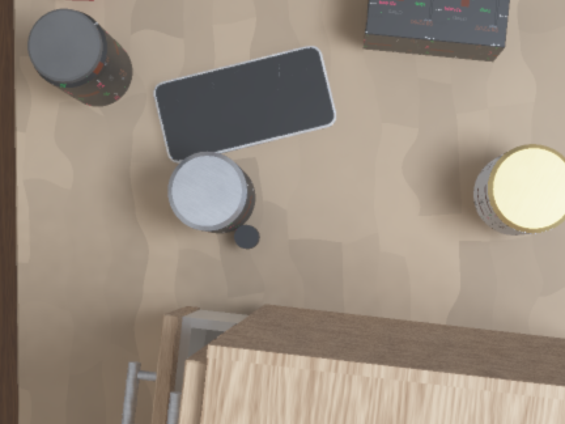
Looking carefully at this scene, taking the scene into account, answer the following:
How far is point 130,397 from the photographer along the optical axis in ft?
3.368

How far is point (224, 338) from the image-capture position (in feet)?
2.158

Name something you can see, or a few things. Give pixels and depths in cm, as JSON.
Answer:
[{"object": "jar", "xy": [80, 58], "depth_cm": 97.8}, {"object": "can", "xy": [211, 193], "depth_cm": 100.1}, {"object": "phone", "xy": [245, 104], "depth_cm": 111.7}]

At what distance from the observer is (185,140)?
3.668ft

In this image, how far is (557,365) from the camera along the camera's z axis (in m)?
0.738

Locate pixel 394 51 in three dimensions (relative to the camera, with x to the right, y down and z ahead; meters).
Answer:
(0.103, -0.147, 1.118)

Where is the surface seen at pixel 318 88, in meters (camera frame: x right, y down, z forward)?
(0.033, -0.113, 1.115)

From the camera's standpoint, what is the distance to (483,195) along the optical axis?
104.0cm

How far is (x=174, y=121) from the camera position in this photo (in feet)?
3.672

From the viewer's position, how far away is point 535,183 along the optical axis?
3.289ft

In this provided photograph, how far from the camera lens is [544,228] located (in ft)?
3.288
